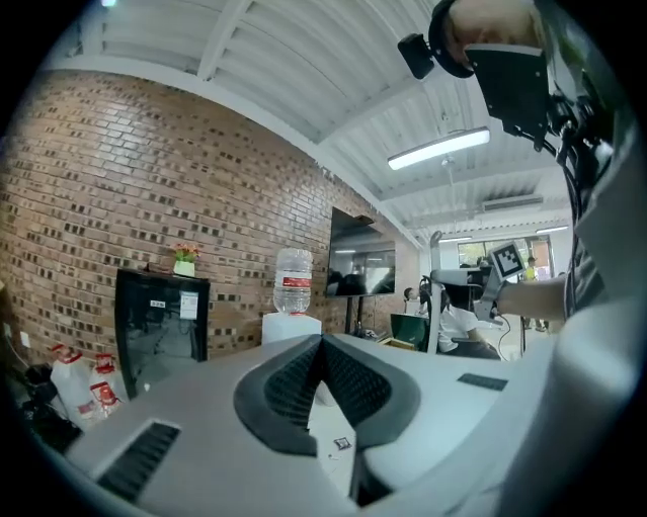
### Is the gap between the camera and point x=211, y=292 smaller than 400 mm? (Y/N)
N

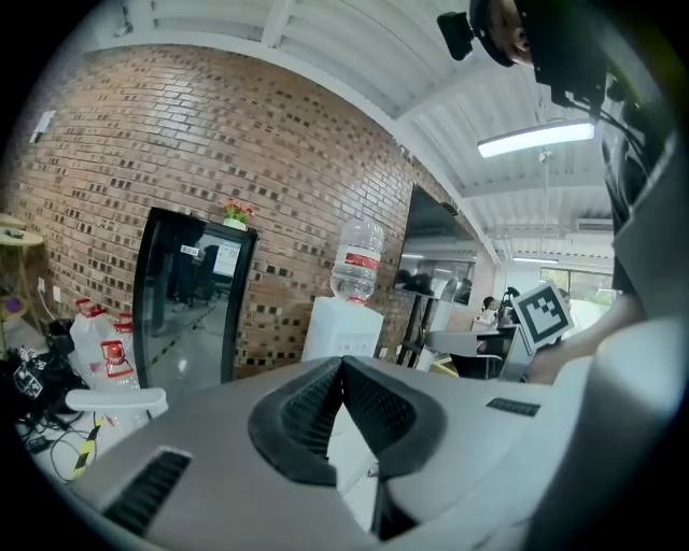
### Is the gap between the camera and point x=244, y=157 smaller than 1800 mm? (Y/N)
Y

